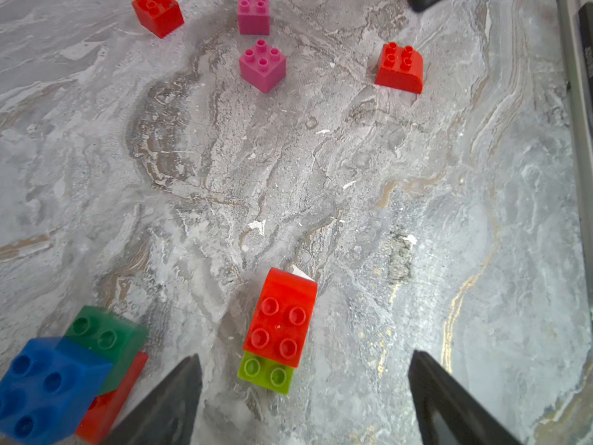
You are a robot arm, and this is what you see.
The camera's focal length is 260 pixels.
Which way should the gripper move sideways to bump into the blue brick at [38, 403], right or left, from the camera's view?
left

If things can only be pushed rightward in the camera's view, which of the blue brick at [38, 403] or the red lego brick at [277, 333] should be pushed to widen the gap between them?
the red lego brick

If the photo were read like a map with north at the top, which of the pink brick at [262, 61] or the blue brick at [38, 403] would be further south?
the blue brick

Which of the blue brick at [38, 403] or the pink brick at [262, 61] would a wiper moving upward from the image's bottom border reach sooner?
the blue brick

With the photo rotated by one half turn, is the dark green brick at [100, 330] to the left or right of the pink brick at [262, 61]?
right

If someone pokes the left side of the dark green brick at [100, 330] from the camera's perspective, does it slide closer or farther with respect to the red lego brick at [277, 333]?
closer

